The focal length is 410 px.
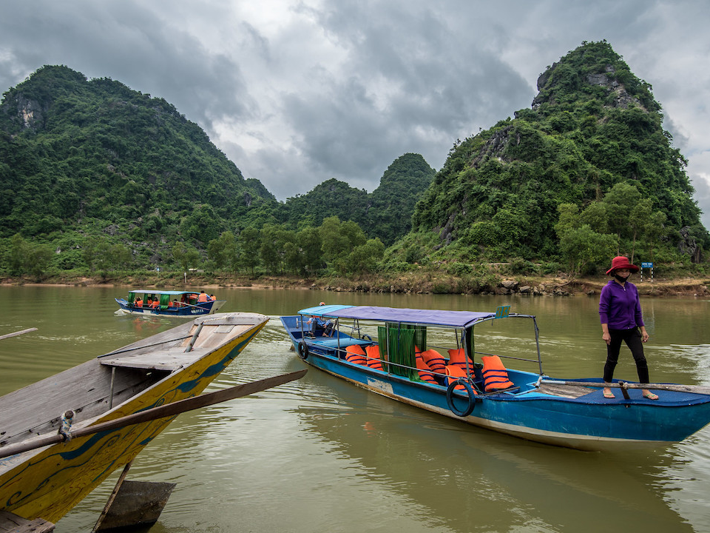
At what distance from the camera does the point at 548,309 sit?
25054 mm

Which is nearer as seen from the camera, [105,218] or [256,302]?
[256,302]

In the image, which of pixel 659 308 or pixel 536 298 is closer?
pixel 659 308

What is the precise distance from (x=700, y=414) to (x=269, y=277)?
53.8 metres

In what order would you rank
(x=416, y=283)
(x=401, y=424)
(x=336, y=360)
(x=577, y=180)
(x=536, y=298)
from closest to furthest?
1. (x=401, y=424)
2. (x=336, y=360)
3. (x=536, y=298)
4. (x=416, y=283)
5. (x=577, y=180)

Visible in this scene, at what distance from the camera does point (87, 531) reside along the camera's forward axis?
13.2 ft

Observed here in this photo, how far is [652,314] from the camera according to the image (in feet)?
71.6

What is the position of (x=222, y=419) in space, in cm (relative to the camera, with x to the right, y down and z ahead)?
(-233, 270, 726)

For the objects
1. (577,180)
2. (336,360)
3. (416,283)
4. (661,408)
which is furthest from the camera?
(577,180)

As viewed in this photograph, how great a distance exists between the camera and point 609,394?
5.06 meters

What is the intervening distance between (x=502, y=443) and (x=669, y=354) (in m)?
9.09

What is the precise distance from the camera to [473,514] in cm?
438

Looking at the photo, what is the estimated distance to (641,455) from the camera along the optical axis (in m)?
5.61

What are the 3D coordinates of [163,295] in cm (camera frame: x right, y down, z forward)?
(-992, 153, 2152)

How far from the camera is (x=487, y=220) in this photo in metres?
49.9

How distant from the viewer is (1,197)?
70.6m

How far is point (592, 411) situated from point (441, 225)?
55707 millimetres

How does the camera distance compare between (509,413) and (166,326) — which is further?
(166,326)

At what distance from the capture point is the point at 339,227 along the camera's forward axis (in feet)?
182

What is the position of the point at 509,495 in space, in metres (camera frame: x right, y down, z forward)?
(1.84, 2.71, 4.75)

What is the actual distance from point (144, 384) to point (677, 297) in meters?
41.9

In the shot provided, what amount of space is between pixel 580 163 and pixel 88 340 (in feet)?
189

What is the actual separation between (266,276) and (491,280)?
3127 centimetres
